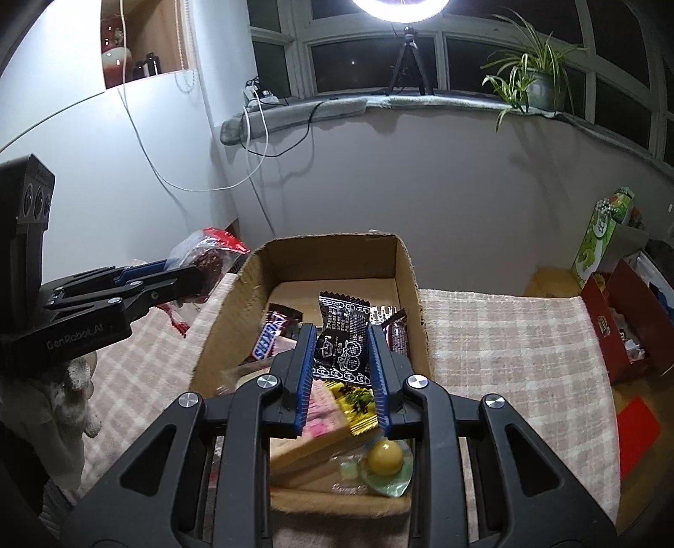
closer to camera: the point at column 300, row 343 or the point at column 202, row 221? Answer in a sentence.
It looks like the point at column 300, row 343 is nearer.

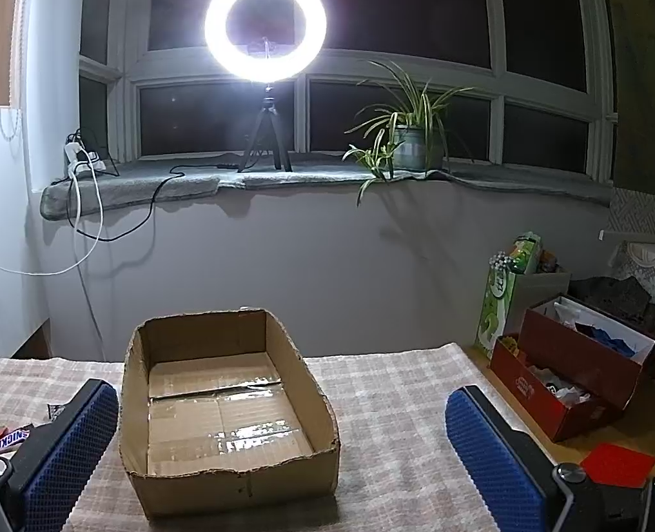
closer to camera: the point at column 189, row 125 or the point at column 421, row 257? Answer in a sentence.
It looks like the point at column 421, row 257 is nearer.

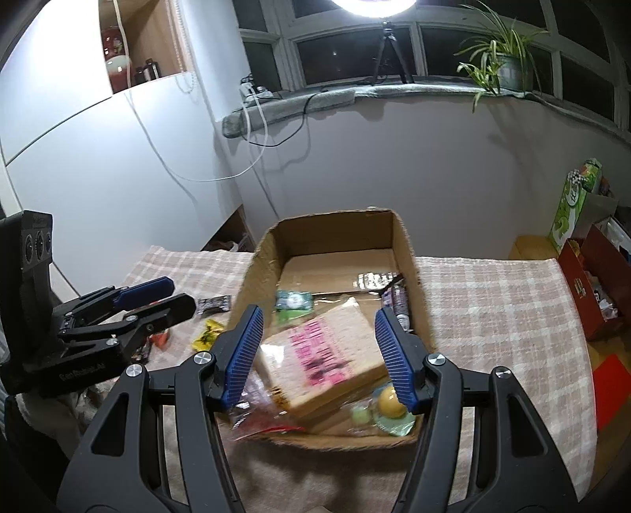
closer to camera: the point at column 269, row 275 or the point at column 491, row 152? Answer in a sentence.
It looks like the point at column 269, row 275 is nearer.

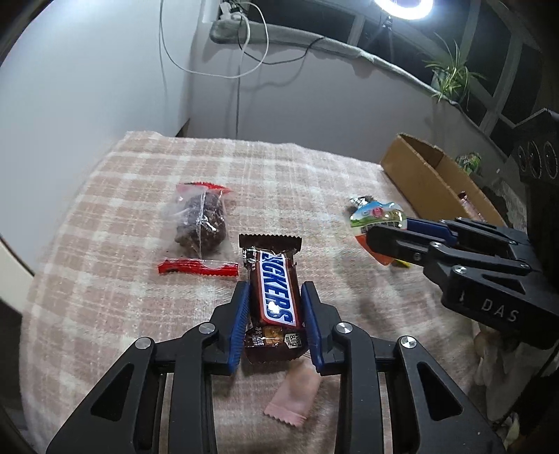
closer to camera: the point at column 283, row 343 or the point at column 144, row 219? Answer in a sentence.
It looks like the point at column 283, row 343 is nearer.

